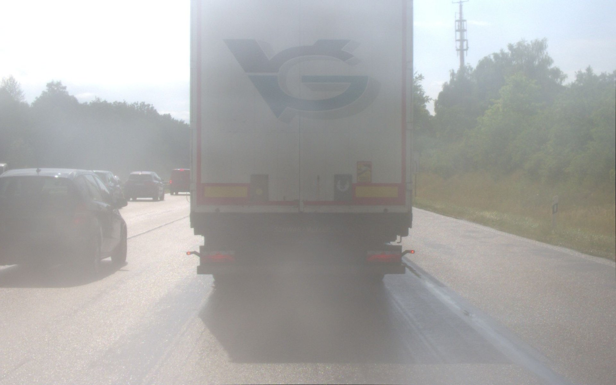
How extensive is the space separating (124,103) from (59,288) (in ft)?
12.1

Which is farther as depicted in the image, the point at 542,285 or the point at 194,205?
the point at 542,285

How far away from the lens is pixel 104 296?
43.5 ft

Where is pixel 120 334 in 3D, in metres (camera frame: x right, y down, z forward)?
(-1.76, 1.37, 10.45)

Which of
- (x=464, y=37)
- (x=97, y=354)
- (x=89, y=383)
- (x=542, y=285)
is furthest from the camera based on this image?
(x=542, y=285)

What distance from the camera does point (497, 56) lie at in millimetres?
12044

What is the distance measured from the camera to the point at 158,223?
40.0 feet

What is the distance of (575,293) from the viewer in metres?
14.1

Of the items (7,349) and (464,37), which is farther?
(464,37)

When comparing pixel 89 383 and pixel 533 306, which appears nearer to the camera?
pixel 89 383

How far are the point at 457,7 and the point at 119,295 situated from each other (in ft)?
17.2

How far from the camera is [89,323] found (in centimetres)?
1114

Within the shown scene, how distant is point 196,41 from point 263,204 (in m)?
2.04

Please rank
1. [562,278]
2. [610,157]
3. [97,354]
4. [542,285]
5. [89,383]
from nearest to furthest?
[89,383] < [97,354] < [542,285] < [562,278] < [610,157]

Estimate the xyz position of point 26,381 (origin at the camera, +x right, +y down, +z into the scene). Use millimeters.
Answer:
(-2028, 1388, 7972)

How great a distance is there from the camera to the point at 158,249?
12133 mm

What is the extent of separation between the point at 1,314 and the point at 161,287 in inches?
68.2

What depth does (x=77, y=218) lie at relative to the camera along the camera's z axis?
49.6ft

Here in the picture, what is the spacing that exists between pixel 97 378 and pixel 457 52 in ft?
19.3

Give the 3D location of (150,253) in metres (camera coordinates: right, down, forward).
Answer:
(-1.71, 0.71, 12.11)

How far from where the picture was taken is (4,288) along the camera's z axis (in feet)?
47.6

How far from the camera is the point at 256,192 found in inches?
484

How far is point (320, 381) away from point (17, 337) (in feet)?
11.1
